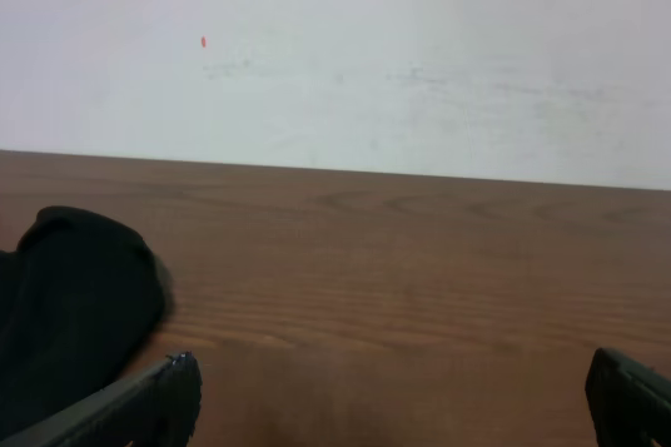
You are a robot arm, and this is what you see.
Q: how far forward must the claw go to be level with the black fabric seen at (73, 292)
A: 16.3 cm.
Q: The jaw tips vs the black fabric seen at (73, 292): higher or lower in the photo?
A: Lower.
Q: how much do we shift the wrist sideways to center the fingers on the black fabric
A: Left 22.0 cm.
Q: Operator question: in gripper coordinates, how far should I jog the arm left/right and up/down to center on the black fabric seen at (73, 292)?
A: Left 22.0 cm and down 9.4 cm.
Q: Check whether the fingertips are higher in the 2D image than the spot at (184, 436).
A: Yes.
